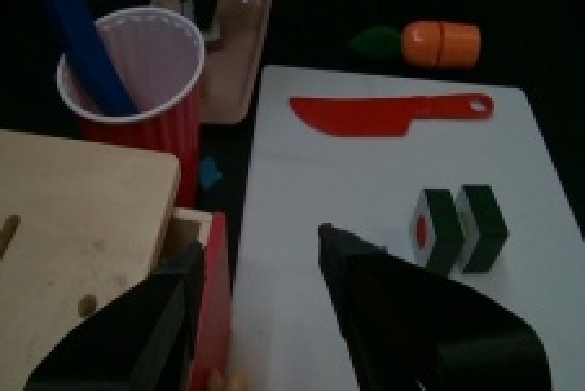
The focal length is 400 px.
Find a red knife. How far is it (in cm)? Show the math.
Location: (342, 117)
Edge pixels: (301, 117), (490, 114)
Apparent span = √((490 − 301)² + (117 − 114)²) = 189 px
Actual span ≈ 17.7 cm
Depth = focal length × actual span ÷ apparent span = 400 × 17.7 ÷ 189 = 37.5 cm
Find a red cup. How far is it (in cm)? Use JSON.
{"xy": [159, 55], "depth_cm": 30.6}
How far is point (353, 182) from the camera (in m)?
0.34
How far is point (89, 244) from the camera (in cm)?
18.3
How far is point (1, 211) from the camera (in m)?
0.19
